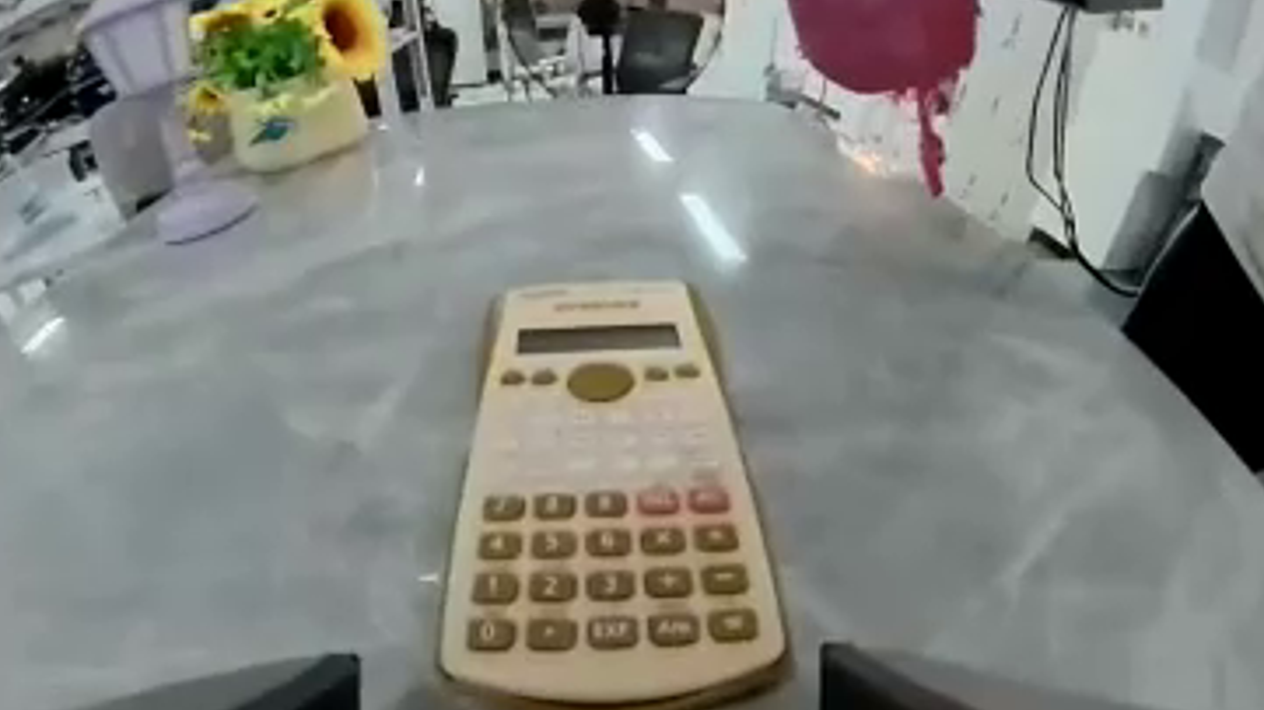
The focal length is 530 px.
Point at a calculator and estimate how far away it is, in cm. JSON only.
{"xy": [610, 585], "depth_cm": 10.8}
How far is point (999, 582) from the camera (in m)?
0.12
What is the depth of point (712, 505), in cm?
12.4
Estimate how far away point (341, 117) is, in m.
0.43
